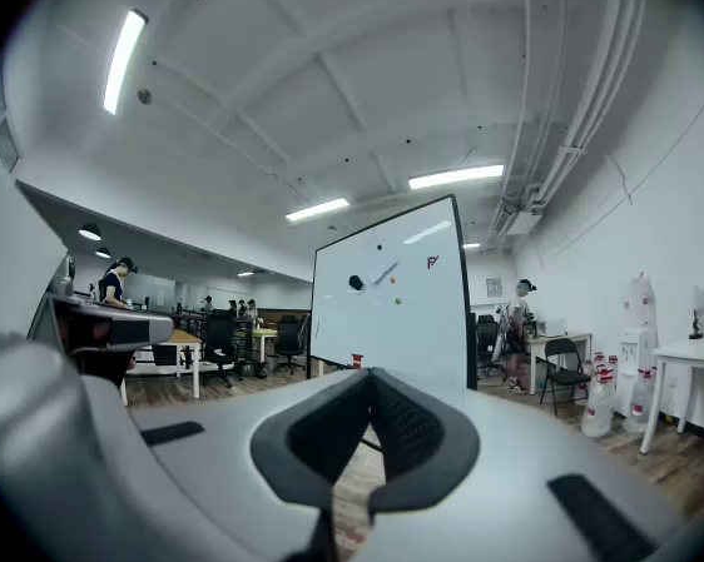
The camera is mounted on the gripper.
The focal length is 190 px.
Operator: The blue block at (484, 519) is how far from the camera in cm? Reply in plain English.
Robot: No blue block in view, so I can't say.
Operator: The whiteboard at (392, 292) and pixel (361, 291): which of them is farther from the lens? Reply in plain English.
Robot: Ranking the whiteboard at (392, 292) and pixel (361, 291) by depth, the farther comes out as pixel (361, 291).
